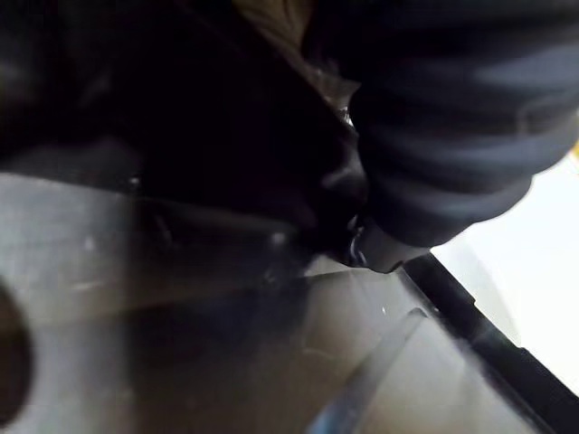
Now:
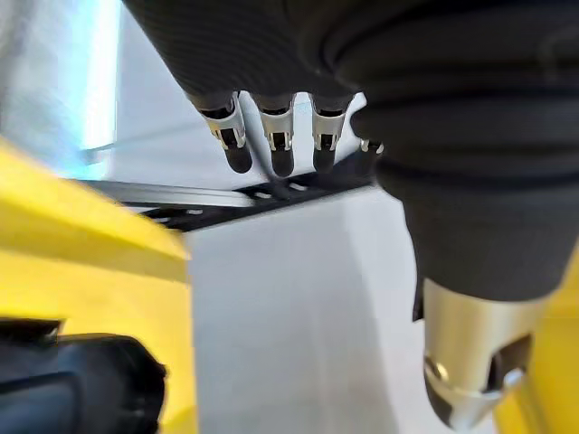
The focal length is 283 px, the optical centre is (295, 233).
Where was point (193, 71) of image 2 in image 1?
on the gripper
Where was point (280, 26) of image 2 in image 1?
moved
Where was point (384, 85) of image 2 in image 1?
on the gripper
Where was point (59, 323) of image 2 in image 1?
moved
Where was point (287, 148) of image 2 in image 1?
moved
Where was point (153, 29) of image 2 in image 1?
on the gripper
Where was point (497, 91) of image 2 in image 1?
on the gripper
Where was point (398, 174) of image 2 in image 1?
on the gripper
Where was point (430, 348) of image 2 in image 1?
on the gripper
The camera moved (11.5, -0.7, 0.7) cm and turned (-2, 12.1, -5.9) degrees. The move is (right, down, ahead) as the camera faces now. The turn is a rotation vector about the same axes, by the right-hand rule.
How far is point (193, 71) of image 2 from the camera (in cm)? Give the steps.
Same point in image 1: it moves with the camera, so can't triangulate
Depth ~ 8.6 cm
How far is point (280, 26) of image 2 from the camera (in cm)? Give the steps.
Same point in image 1: it moved, so can't triangulate
Depth ~ 6.8 cm
